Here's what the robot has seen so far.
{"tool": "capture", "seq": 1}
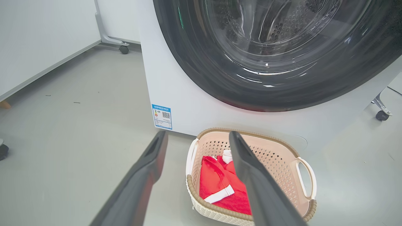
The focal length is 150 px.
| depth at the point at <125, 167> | 0.435 m |
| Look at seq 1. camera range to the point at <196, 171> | 0.380 m |
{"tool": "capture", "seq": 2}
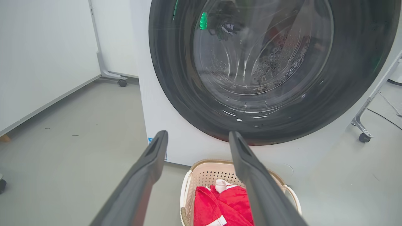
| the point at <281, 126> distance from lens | 0.379 m |
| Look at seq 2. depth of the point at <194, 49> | 0.343 m |
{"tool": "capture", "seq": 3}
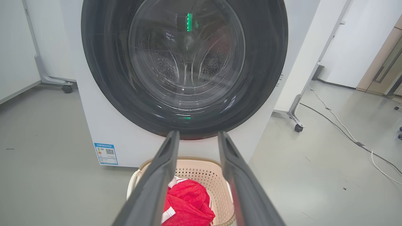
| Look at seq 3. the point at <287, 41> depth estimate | 0.323 m |
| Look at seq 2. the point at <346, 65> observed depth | 0.280 m |
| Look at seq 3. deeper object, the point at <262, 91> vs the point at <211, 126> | the point at <211, 126> |
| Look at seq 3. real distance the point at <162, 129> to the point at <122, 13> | 0.290 m |
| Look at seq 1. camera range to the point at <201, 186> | 0.365 m |
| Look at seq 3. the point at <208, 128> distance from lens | 0.447 m |
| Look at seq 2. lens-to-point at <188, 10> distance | 0.291 m |
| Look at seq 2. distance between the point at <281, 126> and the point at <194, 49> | 0.280 m |
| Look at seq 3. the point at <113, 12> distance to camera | 0.297 m |
